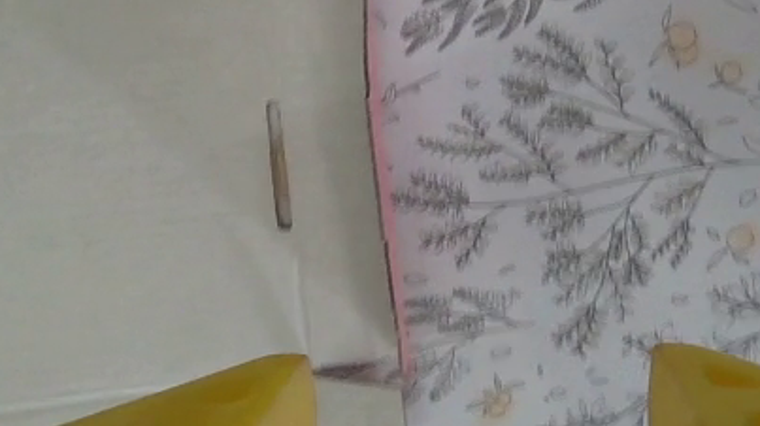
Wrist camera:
Query: Can you confirm the jaws are lined up with the narrow slit at x=281, y=206 to within 45 mm?
Result: no
Query: If the end effector travels 51 mm straight along where it's pointed, does it stop short of the narrow slit at x=281, y=206?
Result: yes
